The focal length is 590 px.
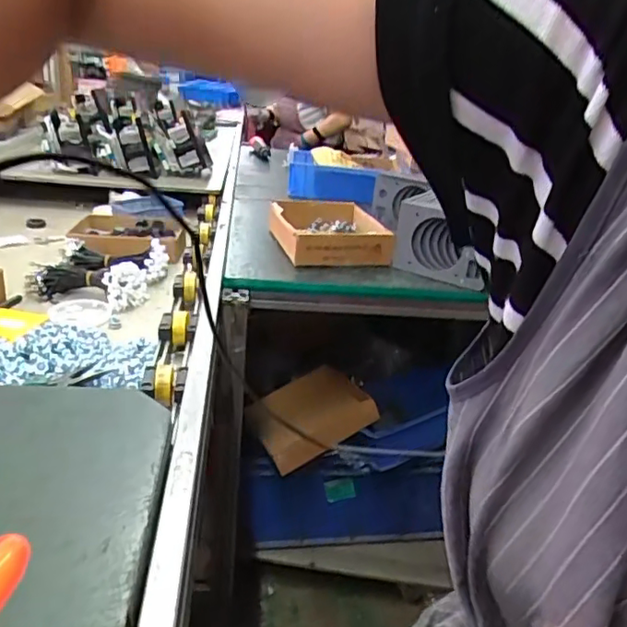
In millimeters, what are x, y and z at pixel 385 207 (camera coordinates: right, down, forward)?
(152, -224, 1234)

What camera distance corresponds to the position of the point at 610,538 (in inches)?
7.85

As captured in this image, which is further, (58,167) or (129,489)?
(58,167)

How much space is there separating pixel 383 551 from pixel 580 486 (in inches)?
46.21

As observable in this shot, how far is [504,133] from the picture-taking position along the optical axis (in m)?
0.20

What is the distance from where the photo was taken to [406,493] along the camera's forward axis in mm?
1267

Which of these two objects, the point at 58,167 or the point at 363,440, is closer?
the point at 363,440

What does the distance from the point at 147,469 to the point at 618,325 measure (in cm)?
37.5

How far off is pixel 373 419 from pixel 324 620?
0.45m

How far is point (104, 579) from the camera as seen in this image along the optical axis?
0.37 meters

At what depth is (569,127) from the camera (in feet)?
0.62

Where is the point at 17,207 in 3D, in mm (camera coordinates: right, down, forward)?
(-745, -268, 1478)

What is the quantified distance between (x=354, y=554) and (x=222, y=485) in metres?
0.37

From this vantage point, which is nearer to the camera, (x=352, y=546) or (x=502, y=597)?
(x=502, y=597)

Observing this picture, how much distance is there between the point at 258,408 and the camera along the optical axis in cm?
121.1

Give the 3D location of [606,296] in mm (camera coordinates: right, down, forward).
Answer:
(97, -6, 195)

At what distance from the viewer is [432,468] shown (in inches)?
48.52

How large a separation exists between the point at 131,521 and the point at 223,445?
0.67 meters

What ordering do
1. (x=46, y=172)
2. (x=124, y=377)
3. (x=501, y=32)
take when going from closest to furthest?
(x=501, y=32) → (x=124, y=377) → (x=46, y=172)

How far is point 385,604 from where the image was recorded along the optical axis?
48.80 inches

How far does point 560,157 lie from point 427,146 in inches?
2.12

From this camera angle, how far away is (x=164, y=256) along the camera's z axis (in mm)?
1079

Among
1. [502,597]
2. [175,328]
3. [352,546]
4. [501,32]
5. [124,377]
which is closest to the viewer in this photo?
[501,32]
